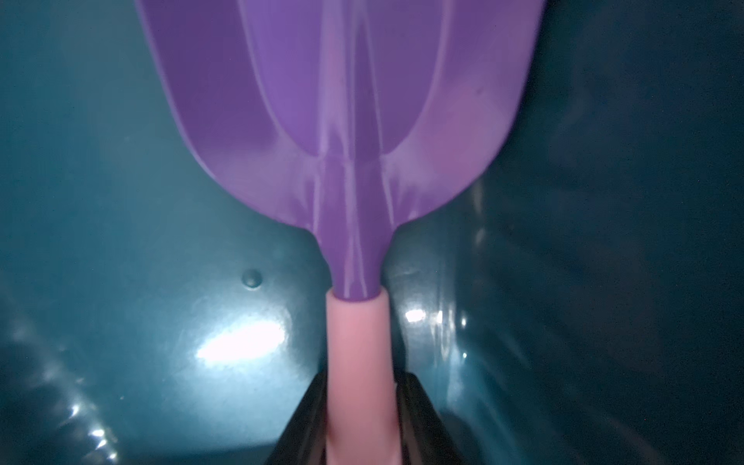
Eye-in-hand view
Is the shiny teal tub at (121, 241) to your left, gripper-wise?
yes
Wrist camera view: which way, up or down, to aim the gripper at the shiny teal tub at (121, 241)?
up
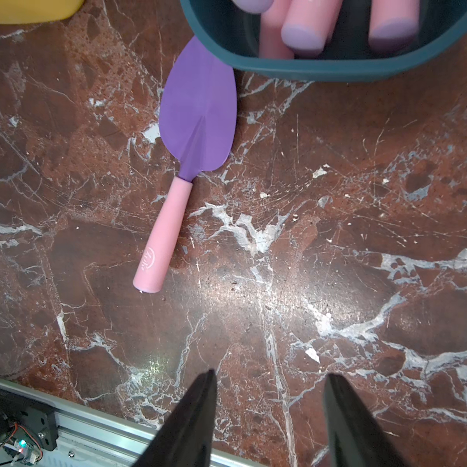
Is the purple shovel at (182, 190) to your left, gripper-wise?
yes
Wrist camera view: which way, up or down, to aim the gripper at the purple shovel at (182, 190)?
up
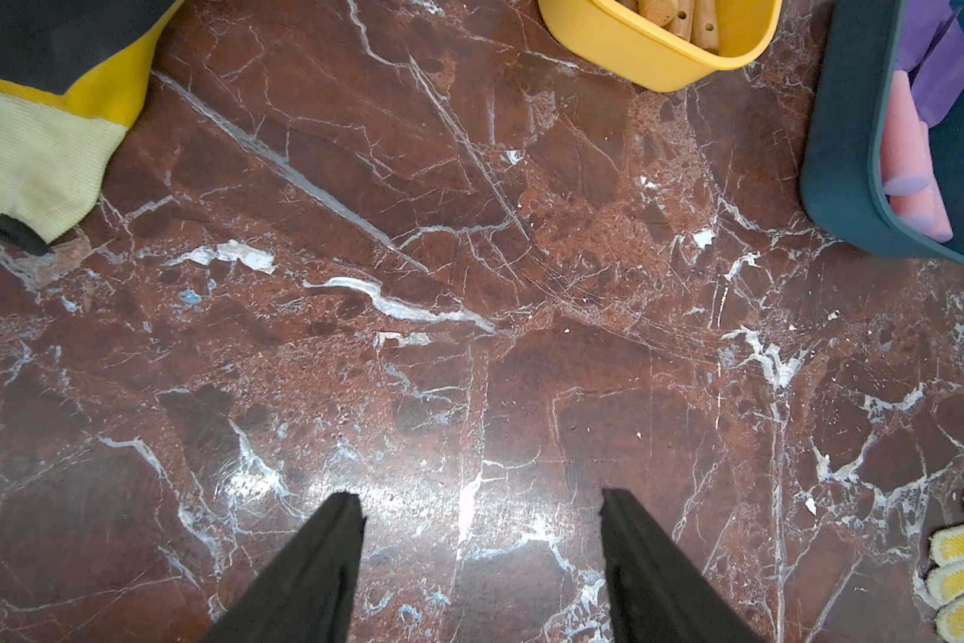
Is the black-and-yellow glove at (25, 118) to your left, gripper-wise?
yes
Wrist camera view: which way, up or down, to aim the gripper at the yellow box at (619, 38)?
up
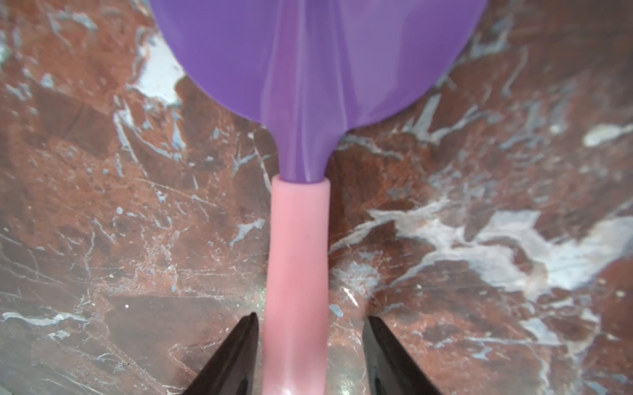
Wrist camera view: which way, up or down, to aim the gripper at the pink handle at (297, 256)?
up
